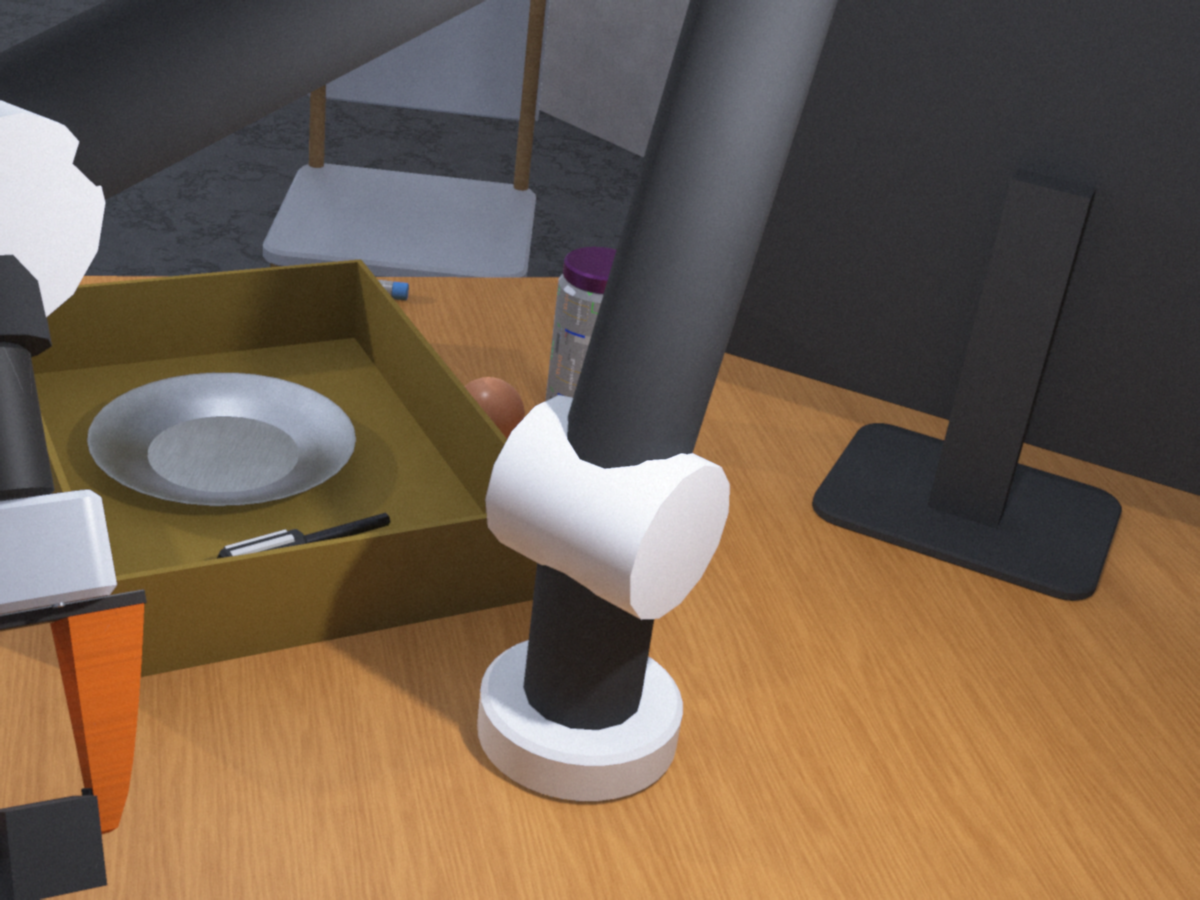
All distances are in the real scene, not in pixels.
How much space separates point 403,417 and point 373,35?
0.62m

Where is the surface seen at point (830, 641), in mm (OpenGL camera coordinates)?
(157, -131, -1099)

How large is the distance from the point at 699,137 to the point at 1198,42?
0.43 m

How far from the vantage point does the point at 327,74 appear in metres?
0.70

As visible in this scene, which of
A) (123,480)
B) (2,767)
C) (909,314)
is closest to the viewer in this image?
(2,767)

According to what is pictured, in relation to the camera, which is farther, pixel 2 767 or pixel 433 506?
pixel 433 506

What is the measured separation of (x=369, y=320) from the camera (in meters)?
1.36

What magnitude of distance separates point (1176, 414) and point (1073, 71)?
26.0cm

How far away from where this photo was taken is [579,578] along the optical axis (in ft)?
2.88

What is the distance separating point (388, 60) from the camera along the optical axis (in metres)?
2.88

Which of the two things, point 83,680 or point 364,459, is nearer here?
point 83,680

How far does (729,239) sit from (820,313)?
1.421 feet

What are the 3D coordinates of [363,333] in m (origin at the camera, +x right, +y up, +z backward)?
(-0.202, 0.099, -1.375)

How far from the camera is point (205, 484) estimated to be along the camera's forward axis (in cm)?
116.6

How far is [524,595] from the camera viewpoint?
109.6 cm

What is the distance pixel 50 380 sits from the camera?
1277mm

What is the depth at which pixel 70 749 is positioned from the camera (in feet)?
3.04

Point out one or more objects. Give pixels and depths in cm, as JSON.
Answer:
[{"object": "plate", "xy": [221, 439], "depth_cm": 122.2}]
